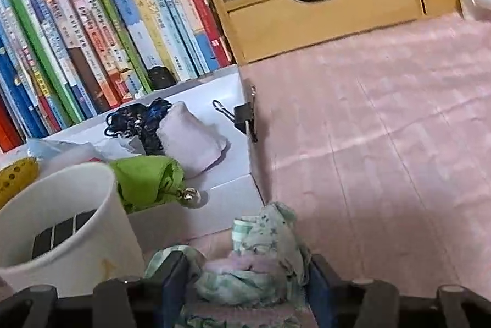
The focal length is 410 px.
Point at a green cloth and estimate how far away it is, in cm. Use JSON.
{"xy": [150, 181], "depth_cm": 25.8}
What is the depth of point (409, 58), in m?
0.376
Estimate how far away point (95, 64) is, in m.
0.562
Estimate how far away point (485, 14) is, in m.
0.389
